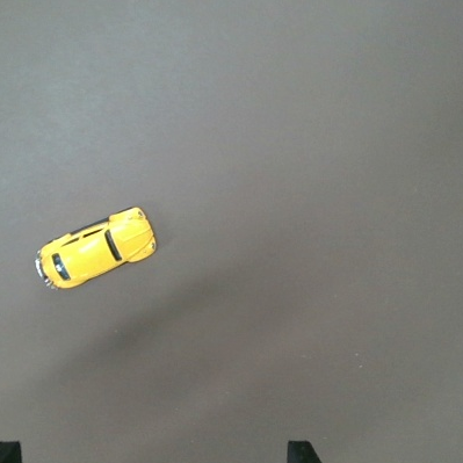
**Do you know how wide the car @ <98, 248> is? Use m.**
0.044

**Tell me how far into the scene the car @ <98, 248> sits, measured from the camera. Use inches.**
15.4

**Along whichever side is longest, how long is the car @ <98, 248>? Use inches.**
4.4

